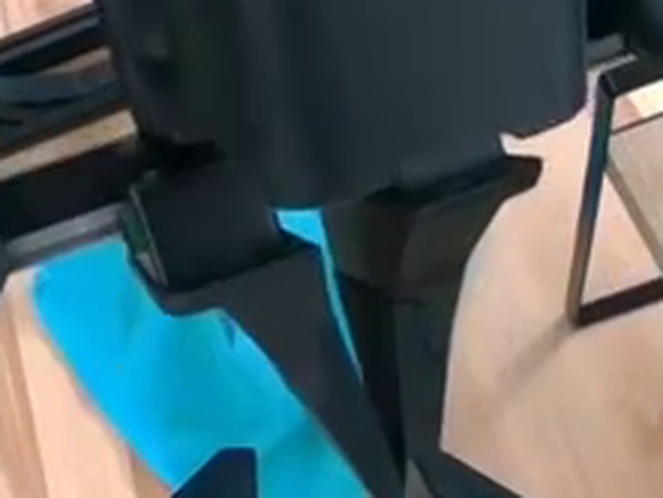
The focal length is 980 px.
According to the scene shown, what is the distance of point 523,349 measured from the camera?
0.471 m

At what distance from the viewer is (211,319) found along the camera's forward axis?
1.559 ft

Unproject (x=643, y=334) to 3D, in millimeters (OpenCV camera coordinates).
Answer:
(145, 41, 466)

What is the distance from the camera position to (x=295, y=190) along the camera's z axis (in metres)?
0.127

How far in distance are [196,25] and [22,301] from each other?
42.9cm

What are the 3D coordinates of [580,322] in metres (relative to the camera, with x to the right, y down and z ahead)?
(0.118, 0.036, 0.473)

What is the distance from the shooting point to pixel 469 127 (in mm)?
126

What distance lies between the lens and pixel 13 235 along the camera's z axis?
0.548ft

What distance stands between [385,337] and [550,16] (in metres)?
0.084

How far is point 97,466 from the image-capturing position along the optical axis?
0.474m

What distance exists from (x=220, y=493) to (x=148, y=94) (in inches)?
3.32

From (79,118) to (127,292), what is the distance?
0.125m

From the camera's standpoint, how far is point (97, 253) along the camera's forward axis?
1.707ft

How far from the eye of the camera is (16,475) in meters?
0.478

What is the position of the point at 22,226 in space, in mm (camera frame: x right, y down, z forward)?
(-54, -4, 167)

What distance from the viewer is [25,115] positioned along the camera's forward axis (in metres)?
0.552

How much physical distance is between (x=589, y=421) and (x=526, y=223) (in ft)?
0.353

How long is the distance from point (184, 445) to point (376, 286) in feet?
0.979
